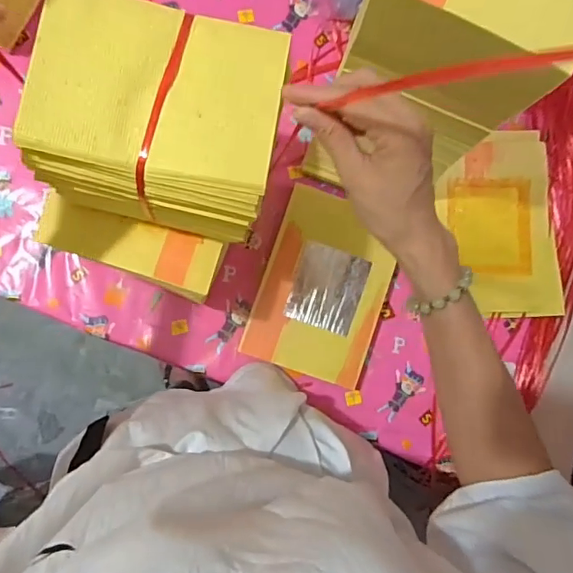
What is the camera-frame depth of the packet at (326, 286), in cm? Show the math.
Edge pixels: (346, 200), (287, 369)
Actual size across the line of sight ≈ 23.6 cm
Size in pixels = √((346 − 287)² + (369 − 200)²) = 179 px
Focal length ≈ 510 px
Depth = focal length × actual size / size in pixels = 510 × 23.6 / 179 = 67.2 cm
